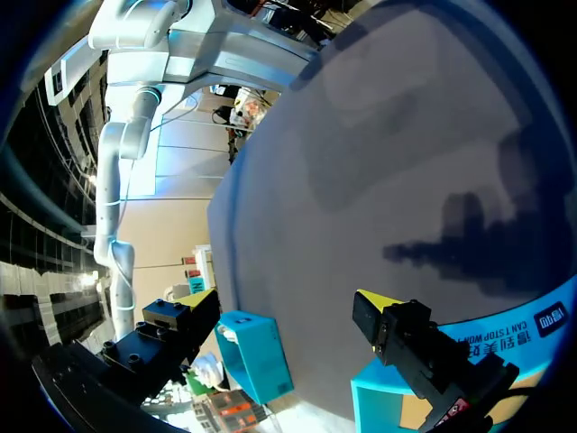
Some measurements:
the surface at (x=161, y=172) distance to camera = 2058 mm
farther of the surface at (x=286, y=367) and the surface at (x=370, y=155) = the surface at (x=286, y=367)
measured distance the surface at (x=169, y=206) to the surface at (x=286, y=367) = 2204 mm
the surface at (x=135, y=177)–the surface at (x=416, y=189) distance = 2291 mm
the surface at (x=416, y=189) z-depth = 230 mm
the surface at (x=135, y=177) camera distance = 1545 mm
